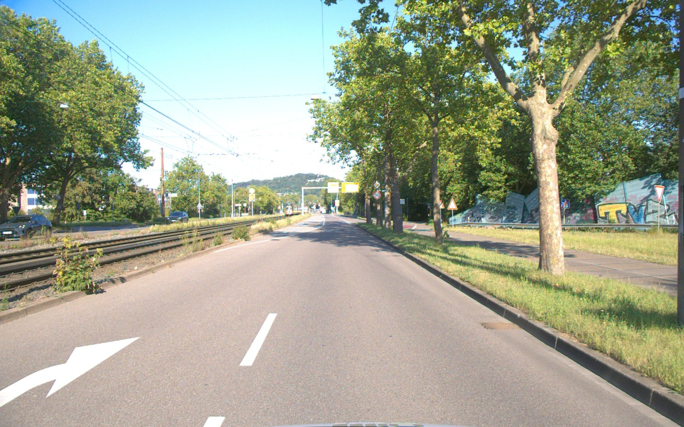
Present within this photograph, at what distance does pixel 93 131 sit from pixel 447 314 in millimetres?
47301

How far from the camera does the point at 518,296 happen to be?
9084mm

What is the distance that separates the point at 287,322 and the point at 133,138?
60.9 metres

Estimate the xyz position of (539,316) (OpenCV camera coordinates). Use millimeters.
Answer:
(2587, 1371, 7771)

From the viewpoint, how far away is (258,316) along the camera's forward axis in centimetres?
846

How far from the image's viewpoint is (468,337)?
285 inches

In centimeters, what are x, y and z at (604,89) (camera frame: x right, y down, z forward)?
(685, -305, 1532)

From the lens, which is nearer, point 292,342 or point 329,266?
point 292,342

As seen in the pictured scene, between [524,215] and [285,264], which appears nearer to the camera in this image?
[285,264]

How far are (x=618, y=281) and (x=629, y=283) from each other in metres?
0.28

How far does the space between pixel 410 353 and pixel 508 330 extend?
6.69 feet

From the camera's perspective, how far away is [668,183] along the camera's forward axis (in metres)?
45.9

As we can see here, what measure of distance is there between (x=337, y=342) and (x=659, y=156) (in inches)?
1833

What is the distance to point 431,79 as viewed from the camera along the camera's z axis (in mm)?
22749

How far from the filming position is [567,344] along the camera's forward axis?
6.58 meters

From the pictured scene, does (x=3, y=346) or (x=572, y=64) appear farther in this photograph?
(x=572, y=64)

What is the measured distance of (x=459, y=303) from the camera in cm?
989

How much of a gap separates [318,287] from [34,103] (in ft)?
138

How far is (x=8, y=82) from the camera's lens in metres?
38.3

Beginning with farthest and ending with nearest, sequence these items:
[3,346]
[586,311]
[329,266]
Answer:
1. [329,266]
2. [586,311]
3. [3,346]

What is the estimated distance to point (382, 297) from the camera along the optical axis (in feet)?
34.0

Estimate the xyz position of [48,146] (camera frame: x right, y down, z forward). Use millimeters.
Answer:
(-24430, -4926, 47008)

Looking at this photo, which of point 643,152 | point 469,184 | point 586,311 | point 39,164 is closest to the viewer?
point 586,311
